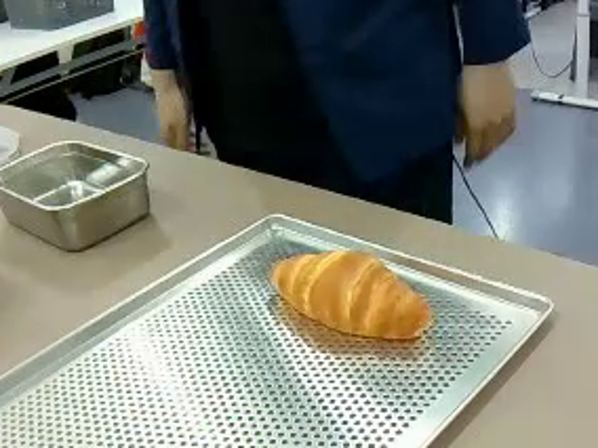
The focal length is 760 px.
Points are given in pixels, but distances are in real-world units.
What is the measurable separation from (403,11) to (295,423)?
18.34 inches

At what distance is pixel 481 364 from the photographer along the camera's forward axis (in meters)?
0.530

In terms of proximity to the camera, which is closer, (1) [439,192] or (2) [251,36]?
(2) [251,36]

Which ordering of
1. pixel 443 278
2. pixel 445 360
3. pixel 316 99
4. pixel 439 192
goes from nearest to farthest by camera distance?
pixel 445 360, pixel 443 278, pixel 316 99, pixel 439 192

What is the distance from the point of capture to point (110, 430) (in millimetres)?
513

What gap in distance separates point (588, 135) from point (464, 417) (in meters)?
2.840

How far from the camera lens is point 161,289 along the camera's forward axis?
2.173 ft

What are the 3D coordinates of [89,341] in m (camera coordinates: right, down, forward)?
(-0.175, 0.096, 0.612)

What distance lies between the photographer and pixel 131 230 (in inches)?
30.88

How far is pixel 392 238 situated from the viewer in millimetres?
709

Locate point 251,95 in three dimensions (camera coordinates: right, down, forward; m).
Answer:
(-0.056, -0.150, 0.882)

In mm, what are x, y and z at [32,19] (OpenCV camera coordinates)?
(-707, -546, 1896)

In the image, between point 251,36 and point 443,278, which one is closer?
point 443,278

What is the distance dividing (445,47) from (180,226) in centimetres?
34.7

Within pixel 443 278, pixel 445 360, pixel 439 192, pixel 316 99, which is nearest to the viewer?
pixel 445 360

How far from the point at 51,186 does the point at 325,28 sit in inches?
15.06

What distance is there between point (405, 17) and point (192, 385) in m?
0.450

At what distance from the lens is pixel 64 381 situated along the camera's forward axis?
570mm

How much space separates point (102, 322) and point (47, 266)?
0.500 feet

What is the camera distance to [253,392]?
0.536 metres

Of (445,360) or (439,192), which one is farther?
(439,192)

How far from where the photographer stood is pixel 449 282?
2.057 ft

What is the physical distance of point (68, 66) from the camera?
1944mm
